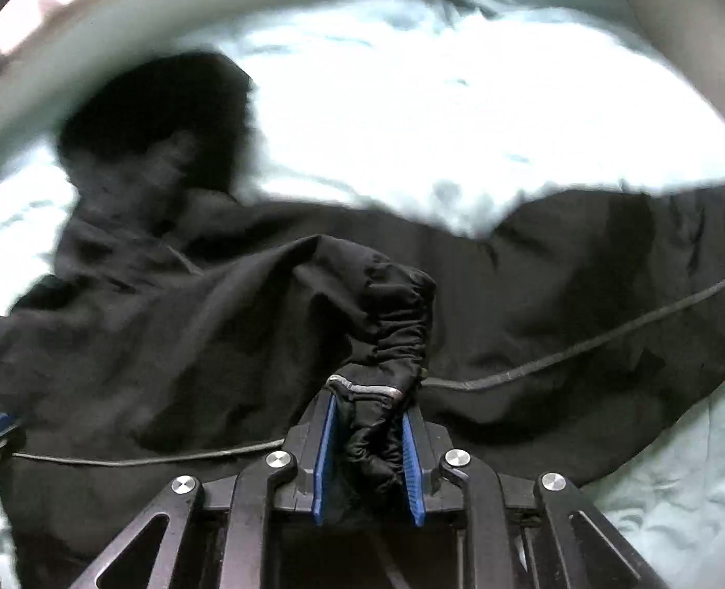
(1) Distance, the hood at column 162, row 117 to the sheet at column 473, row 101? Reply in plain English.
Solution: The hood at column 162, row 117 and the sheet at column 473, row 101 are 0.372 m apart.
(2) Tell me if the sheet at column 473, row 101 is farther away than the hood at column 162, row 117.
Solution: Yes
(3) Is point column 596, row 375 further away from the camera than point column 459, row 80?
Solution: No
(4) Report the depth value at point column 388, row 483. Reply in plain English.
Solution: The camera sees point column 388, row 483 at a depth of 0.099 m.
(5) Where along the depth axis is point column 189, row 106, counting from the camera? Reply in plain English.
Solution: From where the picture was taken, point column 189, row 106 is about 0.251 m away.
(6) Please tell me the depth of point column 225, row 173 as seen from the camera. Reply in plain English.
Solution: Point column 225, row 173 appears at a camera distance of 0.275 m.
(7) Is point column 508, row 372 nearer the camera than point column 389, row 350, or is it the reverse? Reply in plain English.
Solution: For point column 508, row 372 versus point column 389, row 350, closer to the camera is point column 389, row 350.
